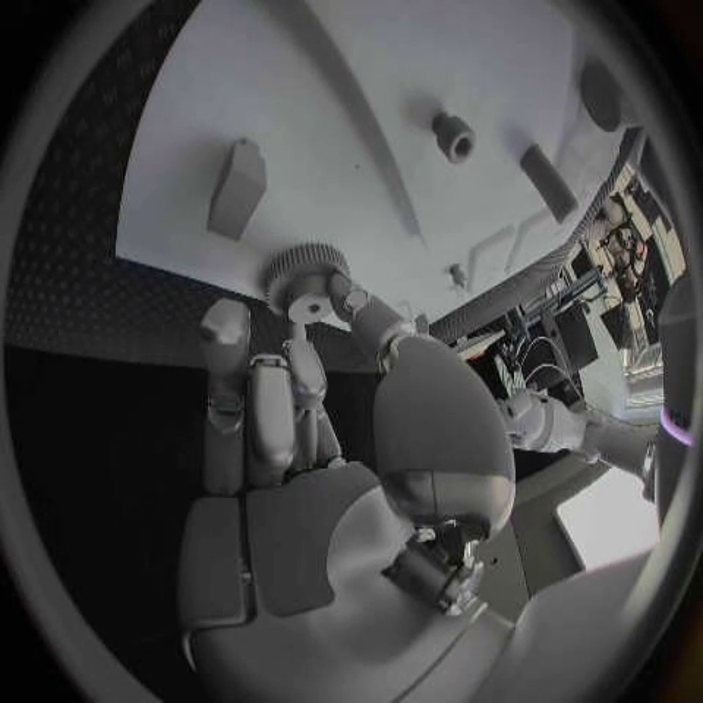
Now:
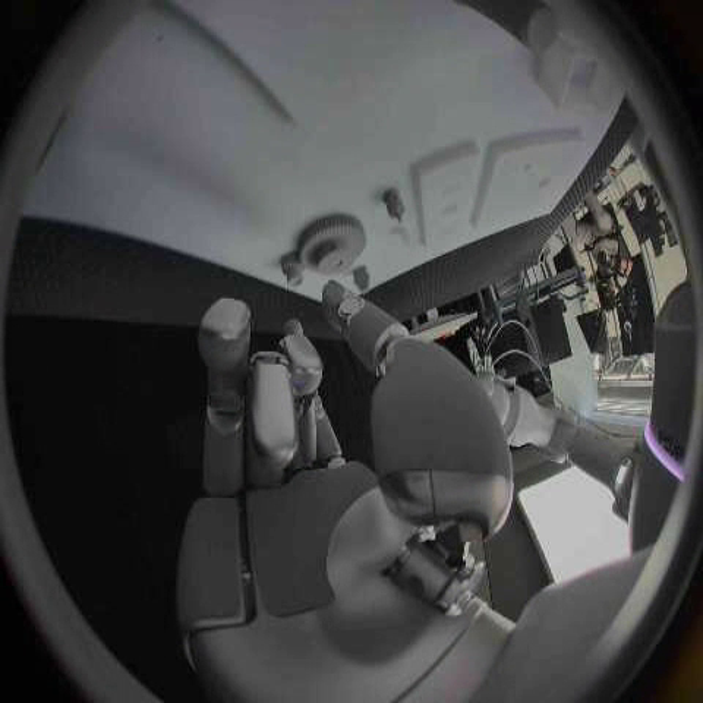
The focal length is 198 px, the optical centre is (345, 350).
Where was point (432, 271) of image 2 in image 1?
[470, 307]
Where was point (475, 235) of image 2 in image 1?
[506, 276]
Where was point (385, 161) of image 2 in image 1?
[457, 249]
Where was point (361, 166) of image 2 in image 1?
[442, 254]
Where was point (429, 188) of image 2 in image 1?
[481, 260]
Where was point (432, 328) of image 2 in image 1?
[462, 351]
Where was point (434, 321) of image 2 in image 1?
[463, 345]
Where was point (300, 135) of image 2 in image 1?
[414, 241]
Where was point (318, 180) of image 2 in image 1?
[414, 265]
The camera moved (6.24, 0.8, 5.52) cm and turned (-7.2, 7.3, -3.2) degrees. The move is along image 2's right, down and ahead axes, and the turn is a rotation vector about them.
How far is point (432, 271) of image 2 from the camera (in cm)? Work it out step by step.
Same point in image 1: (470, 307)
Lens distortion: too large to triangulate
Depth by eye ≈ 32.3 cm
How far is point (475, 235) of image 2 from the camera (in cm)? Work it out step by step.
Same point in image 1: (506, 276)
Lens distortion: too large to triangulate
Depth by eye ≈ 21.9 cm
